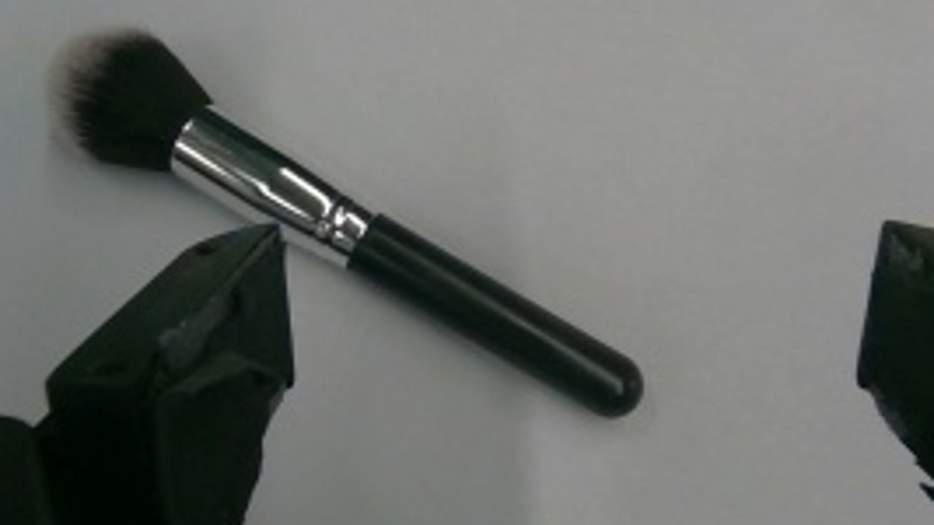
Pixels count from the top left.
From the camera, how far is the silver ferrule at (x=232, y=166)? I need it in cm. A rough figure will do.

19 cm.

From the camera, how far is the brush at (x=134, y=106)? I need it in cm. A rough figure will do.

18 cm.

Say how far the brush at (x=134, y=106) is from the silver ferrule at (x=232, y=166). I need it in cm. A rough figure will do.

3 cm.

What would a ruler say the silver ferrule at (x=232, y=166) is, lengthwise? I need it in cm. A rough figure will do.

5 cm.

